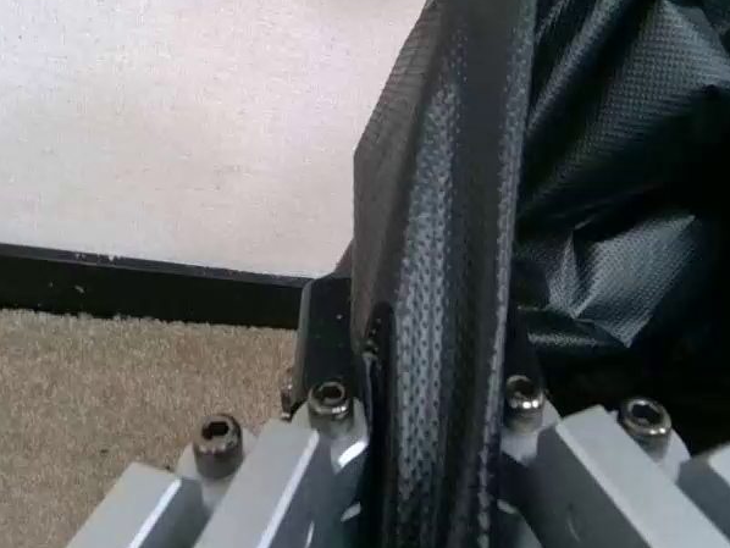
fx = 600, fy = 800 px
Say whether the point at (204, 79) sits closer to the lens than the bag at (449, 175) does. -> No.
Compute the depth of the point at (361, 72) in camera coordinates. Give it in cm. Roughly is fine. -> 49
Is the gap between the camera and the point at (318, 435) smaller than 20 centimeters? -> Yes.
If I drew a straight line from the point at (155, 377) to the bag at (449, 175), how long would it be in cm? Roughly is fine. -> 50
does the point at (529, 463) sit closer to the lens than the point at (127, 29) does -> Yes.
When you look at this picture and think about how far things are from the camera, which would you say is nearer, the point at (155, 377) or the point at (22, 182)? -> point at (22, 182)
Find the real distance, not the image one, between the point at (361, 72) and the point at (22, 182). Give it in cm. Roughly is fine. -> 29
